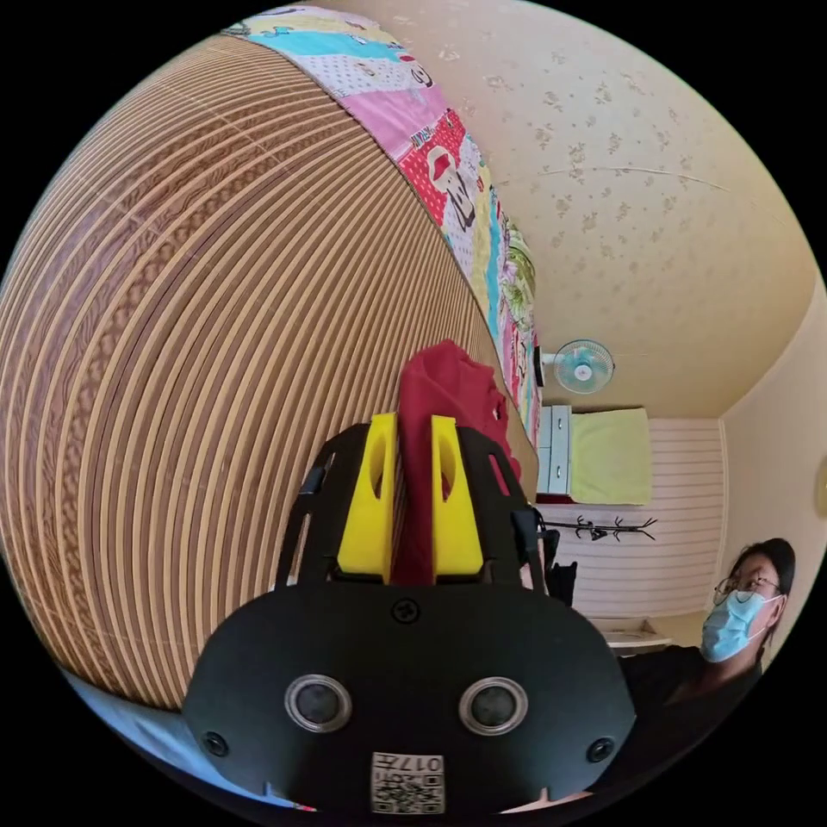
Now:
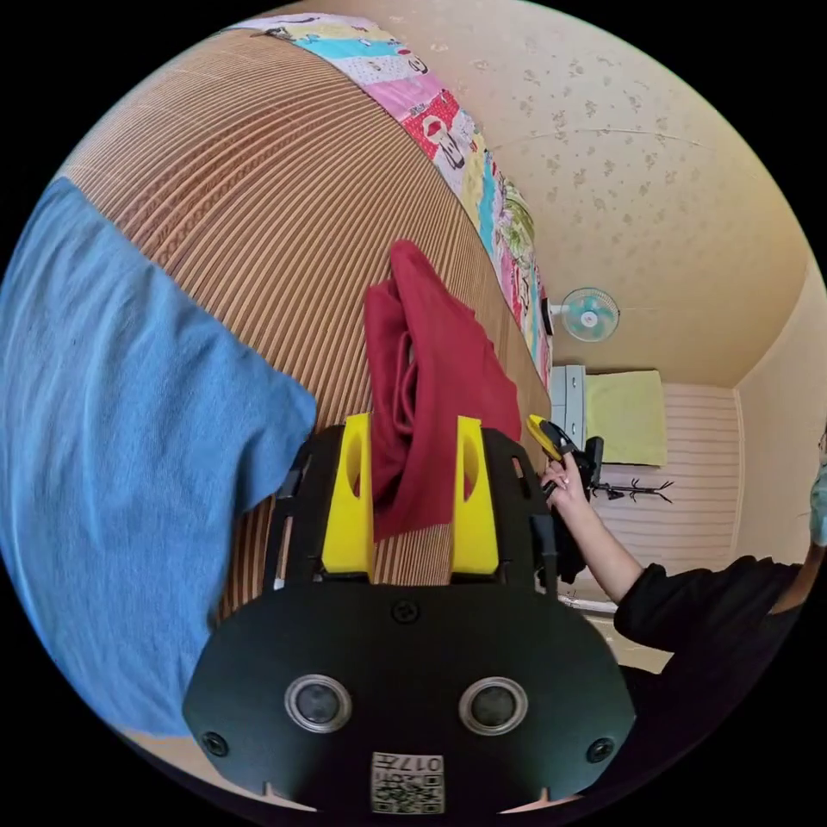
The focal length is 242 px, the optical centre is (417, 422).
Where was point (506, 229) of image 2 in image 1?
[509, 288]
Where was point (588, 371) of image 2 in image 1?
[574, 410]
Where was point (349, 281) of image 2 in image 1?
hidden
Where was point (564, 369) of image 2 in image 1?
[550, 410]
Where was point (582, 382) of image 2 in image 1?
[568, 424]
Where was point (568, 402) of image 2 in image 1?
[554, 445]
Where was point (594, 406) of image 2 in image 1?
[579, 446]
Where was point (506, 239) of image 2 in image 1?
[508, 301]
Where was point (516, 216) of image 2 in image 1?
[520, 270]
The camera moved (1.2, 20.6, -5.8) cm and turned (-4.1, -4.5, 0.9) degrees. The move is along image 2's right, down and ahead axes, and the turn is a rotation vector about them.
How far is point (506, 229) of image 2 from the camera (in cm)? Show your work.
In image 1: (509, 288)
Lens distortion: too large to triangulate
Depth by eye: about 63.7 cm
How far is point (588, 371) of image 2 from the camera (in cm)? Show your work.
In image 1: (574, 410)
Lens distortion: too large to triangulate
Depth by eye: about 196.2 cm
